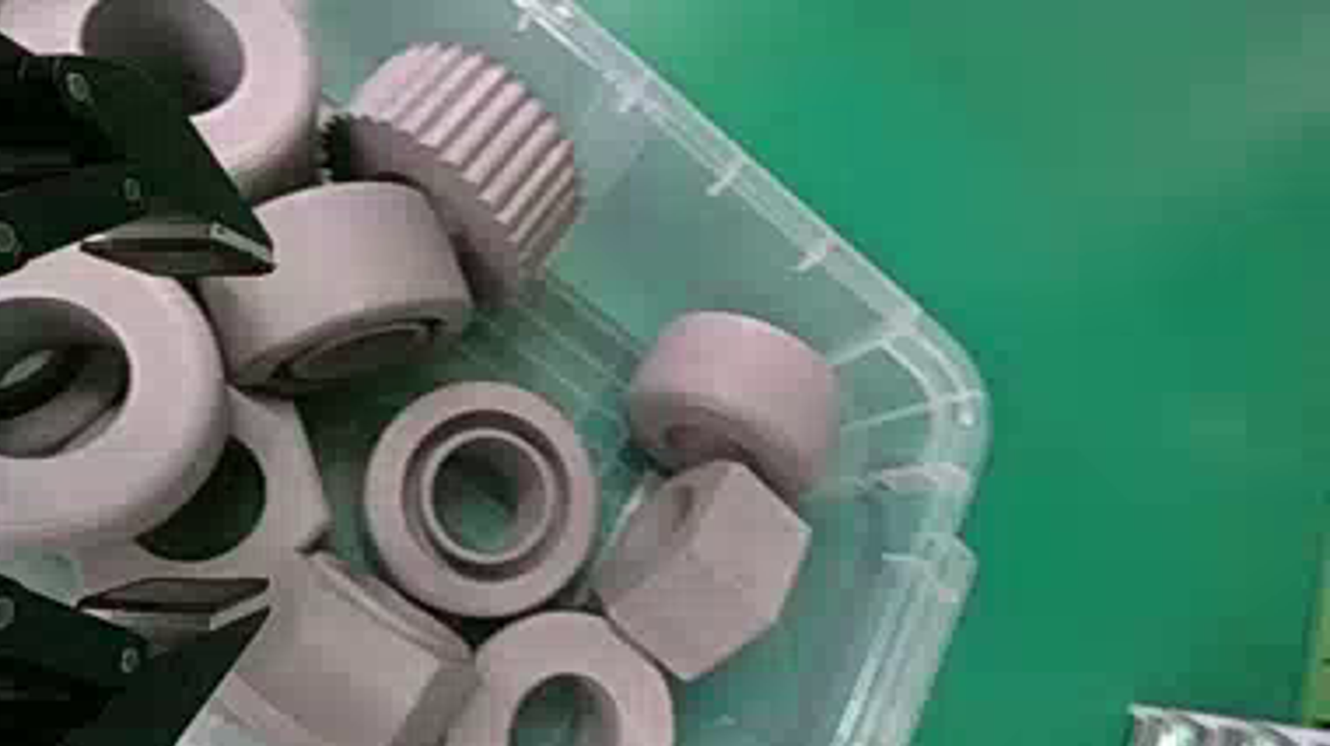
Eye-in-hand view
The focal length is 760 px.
Operator: Before I do anything, I need to know how wide the big hex nut located at (694, 586) is. Give it in millimeters. Tell me briefly.
Robot: I'd estimate 87 millimeters.
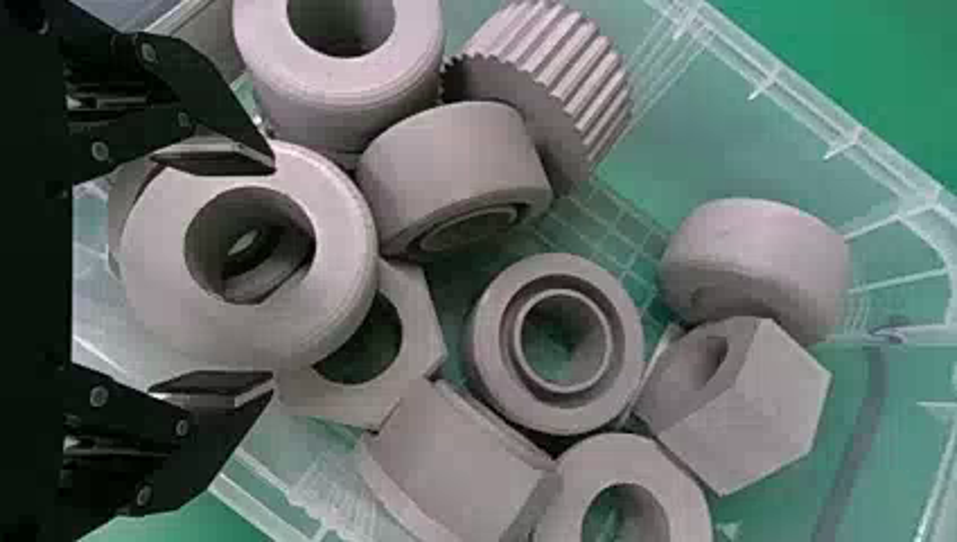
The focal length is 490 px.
Operator: Before I do anything, I need to know how wide the hex nut located at (732, 398) is. Give it in millimeters. Tell me briefly.
Robot: I'd estimate 91 millimeters.
